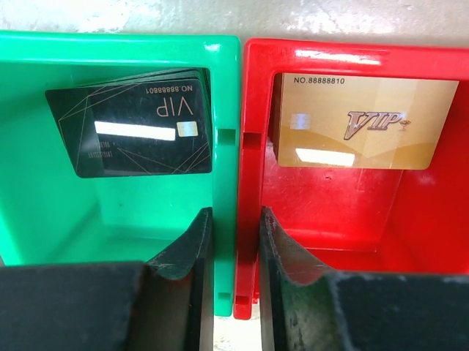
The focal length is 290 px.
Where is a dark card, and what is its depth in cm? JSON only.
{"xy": [135, 128], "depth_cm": 15.2}
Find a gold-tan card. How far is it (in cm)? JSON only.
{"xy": [335, 121], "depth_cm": 13.8}
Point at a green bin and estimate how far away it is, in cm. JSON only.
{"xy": [61, 217], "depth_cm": 17.8}
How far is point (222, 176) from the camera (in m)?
0.113
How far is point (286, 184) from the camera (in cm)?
19.5
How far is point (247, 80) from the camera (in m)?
0.103
